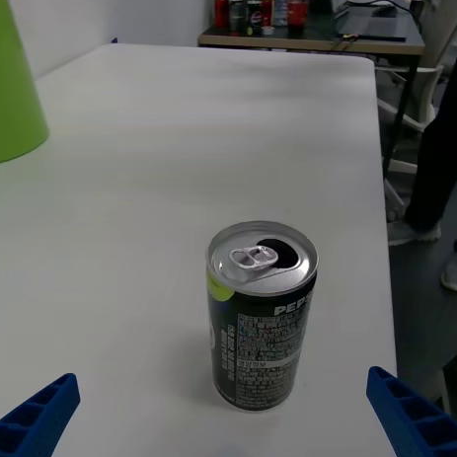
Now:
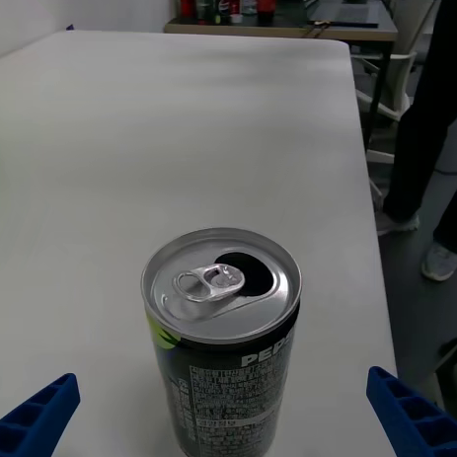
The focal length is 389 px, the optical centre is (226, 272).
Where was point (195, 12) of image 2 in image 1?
[229, 24]
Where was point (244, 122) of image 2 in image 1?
[273, 134]
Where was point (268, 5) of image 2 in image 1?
[299, 18]
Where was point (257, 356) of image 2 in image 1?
[285, 308]
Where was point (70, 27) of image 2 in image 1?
[115, 40]
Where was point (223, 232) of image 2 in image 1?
[262, 224]
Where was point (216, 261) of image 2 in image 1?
[258, 243]
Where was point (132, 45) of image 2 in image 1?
[172, 59]
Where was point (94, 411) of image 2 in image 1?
[150, 363]
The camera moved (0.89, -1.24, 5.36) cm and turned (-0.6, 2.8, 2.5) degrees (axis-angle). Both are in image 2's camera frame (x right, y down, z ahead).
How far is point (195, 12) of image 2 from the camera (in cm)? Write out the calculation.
In image 1: (229, 24)
Lens distortion: small
Corrected for the turn = (229, 24) rotated by (0.6, -2.8, -2.5) degrees = (199, 18)
Disparity in y = 18 - 12 = 6 px, too small to triangulate
Depth ≈ 142.6 cm
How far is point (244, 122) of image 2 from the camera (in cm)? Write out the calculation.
In image 1: (273, 134)
Lens distortion: small
Corrected for the turn = (273, 134) rotated by (0.6, -2.8, -2.5) degrees = (248, 128)
Disparity in y = 128 - 122 = 6 px, too small to triangulate
Depth ≈ 46.6 cm
